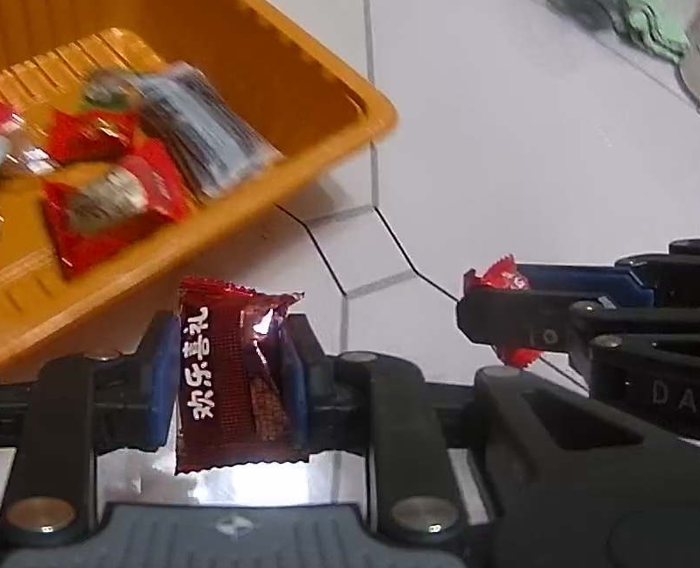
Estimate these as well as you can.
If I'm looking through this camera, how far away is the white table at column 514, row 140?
approx. 0.436 m
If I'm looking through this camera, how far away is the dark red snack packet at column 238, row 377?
approx. 0.146 m
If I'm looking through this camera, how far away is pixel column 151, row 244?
approx. 0.227 m
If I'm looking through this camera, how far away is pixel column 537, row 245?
approx. 0.390 m
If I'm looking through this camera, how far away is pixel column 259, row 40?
approx. 0.326 m
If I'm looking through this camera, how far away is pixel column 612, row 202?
approx. 0.437 m
